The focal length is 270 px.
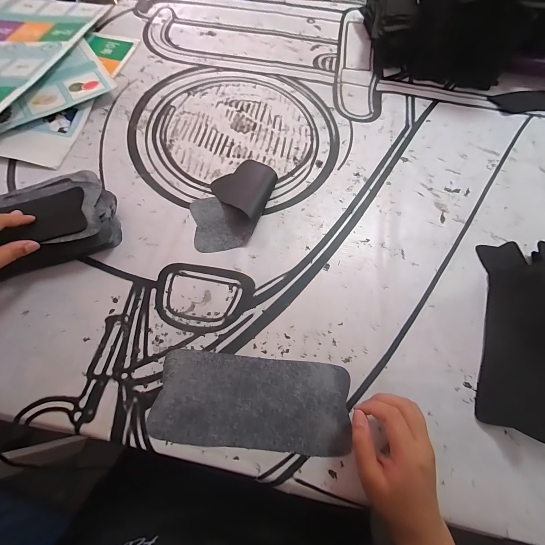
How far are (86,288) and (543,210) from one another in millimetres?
747

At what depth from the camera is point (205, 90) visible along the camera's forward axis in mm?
539

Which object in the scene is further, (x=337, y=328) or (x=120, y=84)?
(x=120, y=84)

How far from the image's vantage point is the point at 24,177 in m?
0.442

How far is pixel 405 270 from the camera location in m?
0.405

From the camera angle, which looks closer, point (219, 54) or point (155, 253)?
point (155, 253)

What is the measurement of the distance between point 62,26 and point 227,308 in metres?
0.733

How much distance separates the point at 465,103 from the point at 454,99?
23mm

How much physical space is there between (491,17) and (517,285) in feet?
1.623

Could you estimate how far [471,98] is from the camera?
583 millimetres

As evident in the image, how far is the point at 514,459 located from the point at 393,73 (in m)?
0.724

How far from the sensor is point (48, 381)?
0.324 metres

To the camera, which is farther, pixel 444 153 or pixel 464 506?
pixel 444 153

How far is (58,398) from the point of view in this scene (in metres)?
0.315

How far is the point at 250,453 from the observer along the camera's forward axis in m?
0.299

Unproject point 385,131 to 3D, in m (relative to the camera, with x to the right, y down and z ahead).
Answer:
(0.219, -0.274, 0.522)

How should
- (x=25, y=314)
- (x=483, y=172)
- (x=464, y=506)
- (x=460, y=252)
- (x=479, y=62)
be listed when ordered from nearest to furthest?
(x=464, y=506), (x=25, y=314), (x=460, y=252), (x=483, y=172), (x=479, y=62)

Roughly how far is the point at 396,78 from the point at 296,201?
16.62 inches

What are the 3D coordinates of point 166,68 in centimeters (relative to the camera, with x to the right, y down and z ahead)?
(-22.3, -42.8, 56.6)

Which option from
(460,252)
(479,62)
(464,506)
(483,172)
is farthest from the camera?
(479,62)

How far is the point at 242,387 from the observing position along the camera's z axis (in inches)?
12.84

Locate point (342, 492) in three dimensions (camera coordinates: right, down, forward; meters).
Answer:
(0.075, 0.236, 0.289)

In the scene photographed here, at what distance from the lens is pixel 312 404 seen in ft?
1.061
